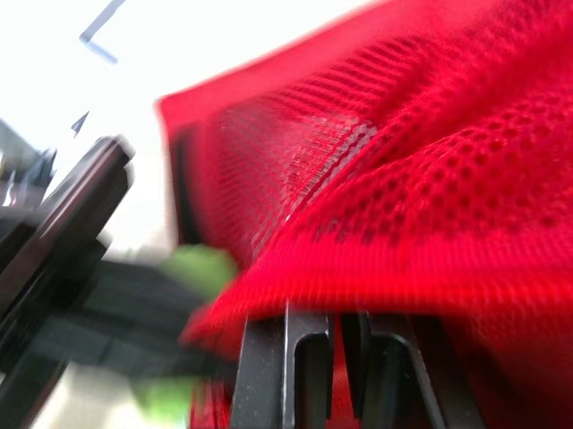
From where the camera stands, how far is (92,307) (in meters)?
0.093

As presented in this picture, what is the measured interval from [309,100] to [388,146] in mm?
41

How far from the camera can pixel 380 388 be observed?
2.44 inches

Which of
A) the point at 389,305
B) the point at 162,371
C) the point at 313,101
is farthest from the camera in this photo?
the point at 313,101

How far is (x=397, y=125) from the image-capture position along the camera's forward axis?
8.3 cm

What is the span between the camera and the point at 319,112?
10.8cm

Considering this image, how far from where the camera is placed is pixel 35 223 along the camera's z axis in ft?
0.323

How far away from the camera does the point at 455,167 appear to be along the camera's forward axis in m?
0.068

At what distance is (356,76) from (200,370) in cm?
8.9

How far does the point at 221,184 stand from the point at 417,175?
0.077 metres

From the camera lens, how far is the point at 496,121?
73 mm

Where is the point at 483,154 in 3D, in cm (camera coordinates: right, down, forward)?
(3.8, -1.2, 6.8)

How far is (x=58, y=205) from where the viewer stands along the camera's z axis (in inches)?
4.18

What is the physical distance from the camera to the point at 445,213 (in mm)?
65

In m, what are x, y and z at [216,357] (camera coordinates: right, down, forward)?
(-0.016, 0.033, 0.079)

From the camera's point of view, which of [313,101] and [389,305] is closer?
[389,305]

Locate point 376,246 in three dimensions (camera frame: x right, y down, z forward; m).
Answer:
(0.016, 0.006, 0.063)

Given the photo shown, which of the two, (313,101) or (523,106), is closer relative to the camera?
(523,106)

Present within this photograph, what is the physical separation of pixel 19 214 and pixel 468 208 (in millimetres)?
114

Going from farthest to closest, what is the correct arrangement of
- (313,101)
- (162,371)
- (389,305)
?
(313,101) → (162,371) → (389,305)

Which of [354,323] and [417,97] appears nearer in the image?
[354,323]

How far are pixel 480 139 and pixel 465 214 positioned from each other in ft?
0.057

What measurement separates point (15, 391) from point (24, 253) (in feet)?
0.136
